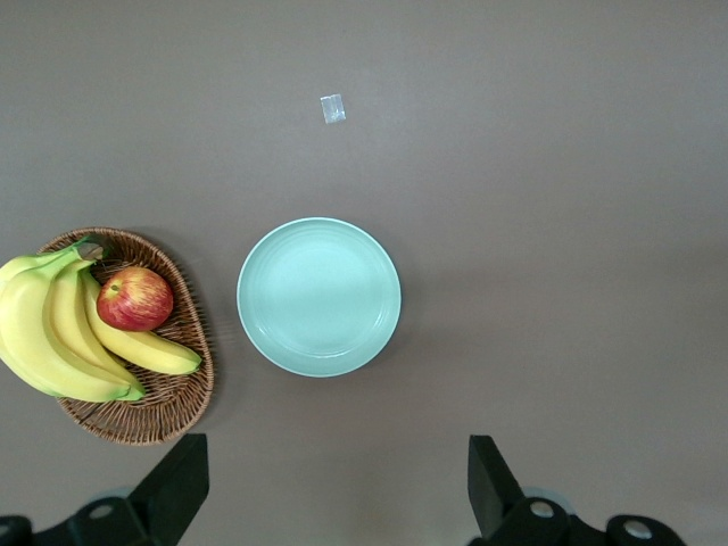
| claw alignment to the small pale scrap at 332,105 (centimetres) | 3.1 to the left, 23.1 up |
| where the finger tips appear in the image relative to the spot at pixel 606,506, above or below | above |
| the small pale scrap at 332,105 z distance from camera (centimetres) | 51.1 |
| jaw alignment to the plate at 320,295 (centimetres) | 4.9 to the left, 0.7 up |
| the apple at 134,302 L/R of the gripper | left |
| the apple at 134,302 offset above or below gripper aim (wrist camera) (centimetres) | 0.9 up |
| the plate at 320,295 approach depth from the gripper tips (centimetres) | 38.6 |
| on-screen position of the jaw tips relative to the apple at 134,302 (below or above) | below |
